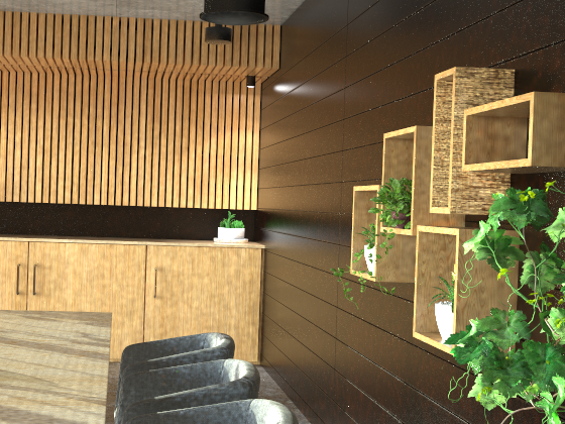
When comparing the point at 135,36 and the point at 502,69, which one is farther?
the point at 135,36

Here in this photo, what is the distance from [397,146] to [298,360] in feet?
11.4

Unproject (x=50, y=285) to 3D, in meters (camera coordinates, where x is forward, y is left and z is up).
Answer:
(9.10, 2.40, -0.76)

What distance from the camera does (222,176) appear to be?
33.5 ft

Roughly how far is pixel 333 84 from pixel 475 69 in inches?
122

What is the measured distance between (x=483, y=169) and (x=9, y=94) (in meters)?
7.36

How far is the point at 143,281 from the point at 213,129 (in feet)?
6.29

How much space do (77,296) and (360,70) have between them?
4.52m

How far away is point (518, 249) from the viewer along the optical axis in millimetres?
2278

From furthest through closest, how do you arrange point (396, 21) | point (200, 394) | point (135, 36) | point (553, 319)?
point (135, 36), point (396, 21), point (200, 394), point (553, 319)

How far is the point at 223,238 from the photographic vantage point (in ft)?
32.1

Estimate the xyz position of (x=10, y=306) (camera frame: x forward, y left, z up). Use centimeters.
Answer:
(903, 281, -98)

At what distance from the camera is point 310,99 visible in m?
7.49

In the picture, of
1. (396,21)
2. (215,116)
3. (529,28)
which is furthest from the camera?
(215,116)

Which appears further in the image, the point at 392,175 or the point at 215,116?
the point at 215,116

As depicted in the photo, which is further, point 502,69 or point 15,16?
point 15,16

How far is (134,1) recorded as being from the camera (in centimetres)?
800

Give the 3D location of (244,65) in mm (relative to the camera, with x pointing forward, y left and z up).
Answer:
(8904, 378, 1459)

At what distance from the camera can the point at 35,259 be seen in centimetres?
907

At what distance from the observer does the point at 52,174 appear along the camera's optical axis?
968 centimetres

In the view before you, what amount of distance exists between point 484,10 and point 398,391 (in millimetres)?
2109

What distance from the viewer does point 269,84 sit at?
9.54 meters

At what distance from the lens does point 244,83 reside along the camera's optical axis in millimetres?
10052
